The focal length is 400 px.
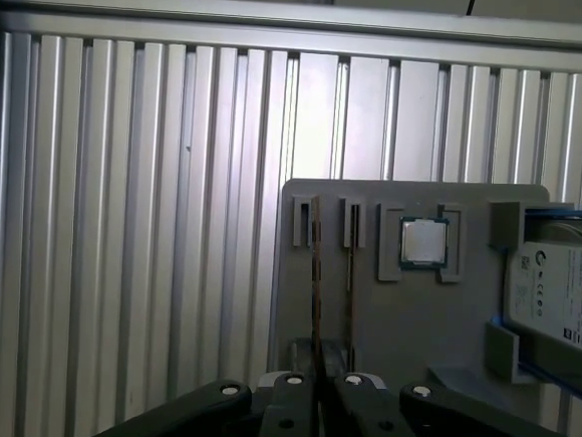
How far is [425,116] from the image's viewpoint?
30.7 cm

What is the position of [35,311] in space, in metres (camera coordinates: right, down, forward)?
(-0.199, 0.073, 0.302)

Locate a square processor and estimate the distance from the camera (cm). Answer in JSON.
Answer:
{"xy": [423, 241], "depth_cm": 28.9}

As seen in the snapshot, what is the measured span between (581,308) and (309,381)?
191 mm

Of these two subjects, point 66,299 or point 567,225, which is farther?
point 66,299

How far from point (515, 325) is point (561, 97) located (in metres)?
0.180

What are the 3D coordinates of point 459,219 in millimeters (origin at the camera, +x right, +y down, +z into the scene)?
(123, 1, 292)

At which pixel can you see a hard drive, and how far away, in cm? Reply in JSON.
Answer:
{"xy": [562, 284], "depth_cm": 23.8}

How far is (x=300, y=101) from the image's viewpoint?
306 millimetres

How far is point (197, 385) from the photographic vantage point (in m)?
0.304

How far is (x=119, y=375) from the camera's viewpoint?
304mm

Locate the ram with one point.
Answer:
(316, 284)

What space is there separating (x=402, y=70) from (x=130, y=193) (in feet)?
0.753

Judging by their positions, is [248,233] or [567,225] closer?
[567,225]

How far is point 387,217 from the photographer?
0.292 metres

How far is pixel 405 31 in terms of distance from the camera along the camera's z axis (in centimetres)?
30.8

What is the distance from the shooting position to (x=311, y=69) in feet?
1.006

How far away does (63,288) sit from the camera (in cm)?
30.3

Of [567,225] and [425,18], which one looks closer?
[567,225]

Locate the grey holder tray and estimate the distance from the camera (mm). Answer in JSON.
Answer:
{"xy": [406, 314], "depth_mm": 301}

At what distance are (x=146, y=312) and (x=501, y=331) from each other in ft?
0.867
